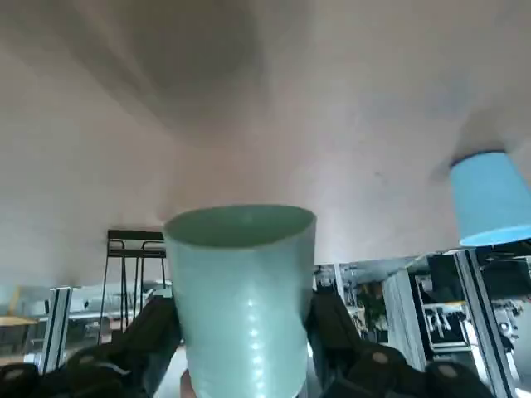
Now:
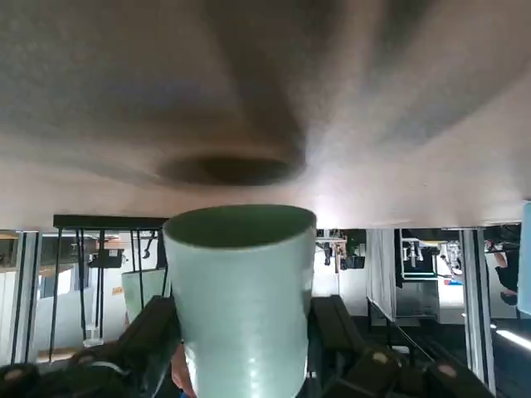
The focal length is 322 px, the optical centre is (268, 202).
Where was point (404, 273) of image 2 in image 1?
[433, 344]
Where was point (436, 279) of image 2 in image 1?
[470, 350]
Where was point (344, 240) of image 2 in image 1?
[362, 309]
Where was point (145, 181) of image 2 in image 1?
[196, 153]
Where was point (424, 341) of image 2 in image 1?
out of view
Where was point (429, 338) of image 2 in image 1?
out of view
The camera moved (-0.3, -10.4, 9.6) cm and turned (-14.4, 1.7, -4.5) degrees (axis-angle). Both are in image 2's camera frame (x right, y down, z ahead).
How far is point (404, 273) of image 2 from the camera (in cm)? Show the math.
Match in image 1: (433, 344)
Lens distortion: small
Corrected for the turn = (433, 344) rotated by (14.4, -1.7, 4.5) degrees = (402, 265)
Disparity in y = 265 - 273 = -8 px, too small to triangulate
Depth ≈ 570.2 cm
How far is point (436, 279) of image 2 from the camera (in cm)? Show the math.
Match in image 1: (470, 350)
Lens distortion: small
Corrected for the turn = (470, 350) rotated by (14.4, -1.7, 4.5) degrees = (433, 272)
Disparity in y = 272 - 279 = -7 px, too small to triangulate
Depth ≈ 538.4 cm
